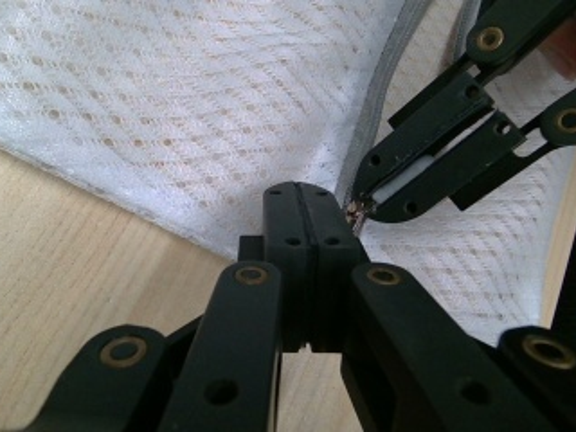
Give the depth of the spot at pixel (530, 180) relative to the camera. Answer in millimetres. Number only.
148
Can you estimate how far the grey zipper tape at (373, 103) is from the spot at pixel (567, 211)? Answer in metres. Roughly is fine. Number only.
0.09
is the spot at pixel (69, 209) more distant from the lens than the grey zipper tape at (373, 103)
No
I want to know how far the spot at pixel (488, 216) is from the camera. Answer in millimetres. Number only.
138
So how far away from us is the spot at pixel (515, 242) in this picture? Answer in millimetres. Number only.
139
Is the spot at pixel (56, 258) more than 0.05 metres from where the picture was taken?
Yes
